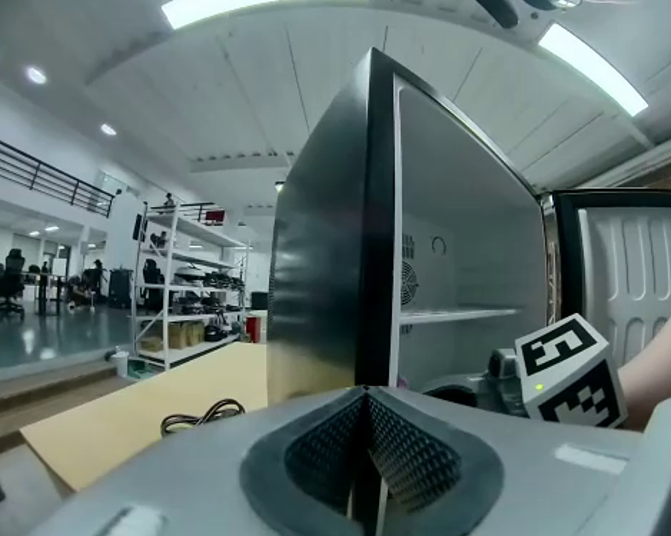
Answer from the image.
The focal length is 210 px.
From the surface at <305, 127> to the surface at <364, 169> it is 2.69 metres.
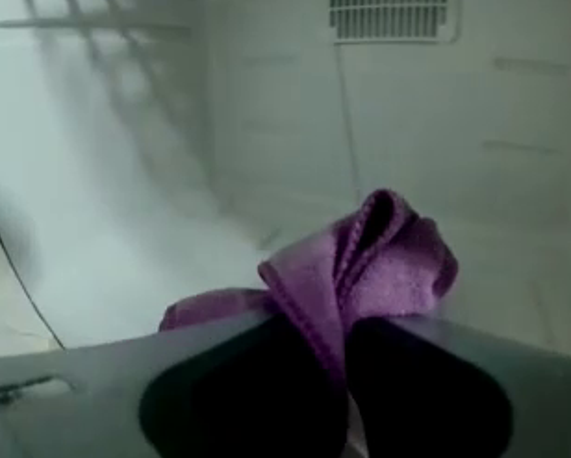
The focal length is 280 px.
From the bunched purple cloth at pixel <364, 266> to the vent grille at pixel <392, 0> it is 0.18 metres.
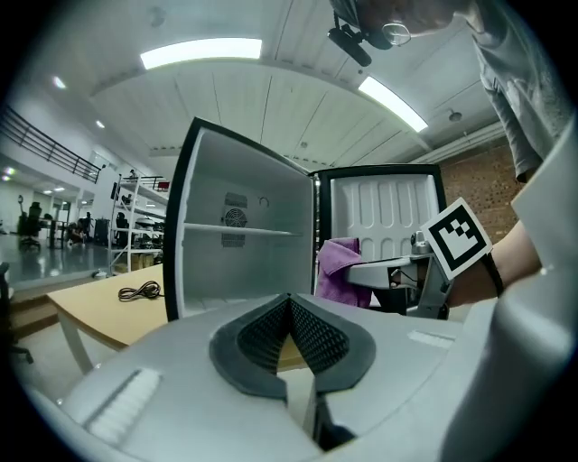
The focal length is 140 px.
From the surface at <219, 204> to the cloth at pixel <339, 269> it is 0.43 metres.
